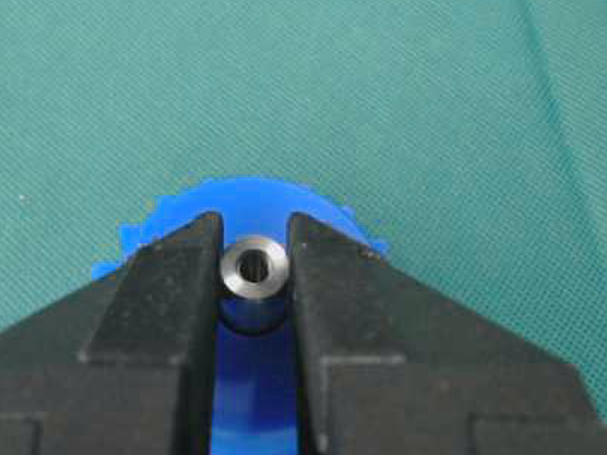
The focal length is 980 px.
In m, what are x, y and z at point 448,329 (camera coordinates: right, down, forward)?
(0.015, 0.011, 0.105)

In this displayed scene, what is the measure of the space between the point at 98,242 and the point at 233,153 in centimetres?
3.9

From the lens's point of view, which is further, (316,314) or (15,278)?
(15,278)

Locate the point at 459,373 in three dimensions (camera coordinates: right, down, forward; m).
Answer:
(0.015, 0.014, 0.095)

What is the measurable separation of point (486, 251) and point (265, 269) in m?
0.094

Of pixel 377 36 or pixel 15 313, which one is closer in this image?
pixel 15 313

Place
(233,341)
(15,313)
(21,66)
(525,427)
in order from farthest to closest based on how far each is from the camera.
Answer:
(21,66)
(15,313)
(233,341)
(525,427)

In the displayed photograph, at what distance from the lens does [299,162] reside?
0.768 feet

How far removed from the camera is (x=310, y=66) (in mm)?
246

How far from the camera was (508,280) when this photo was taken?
0.225 metres

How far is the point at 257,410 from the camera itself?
163mm

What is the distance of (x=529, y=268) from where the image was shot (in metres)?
0.227

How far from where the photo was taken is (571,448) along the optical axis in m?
0.082

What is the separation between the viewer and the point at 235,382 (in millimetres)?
161

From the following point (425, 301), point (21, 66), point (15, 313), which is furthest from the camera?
point (21, 66)

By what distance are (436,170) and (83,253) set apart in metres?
0.086

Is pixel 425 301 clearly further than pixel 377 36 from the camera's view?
No

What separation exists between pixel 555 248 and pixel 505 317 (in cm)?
2.2

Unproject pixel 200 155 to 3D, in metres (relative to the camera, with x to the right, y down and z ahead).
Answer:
(-0.025, -0.017, 0.233)

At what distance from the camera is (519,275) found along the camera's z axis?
0.741ft

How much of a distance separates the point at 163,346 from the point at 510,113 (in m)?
0.164

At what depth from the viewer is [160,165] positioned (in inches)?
9.08

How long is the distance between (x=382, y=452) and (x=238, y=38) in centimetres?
17.9
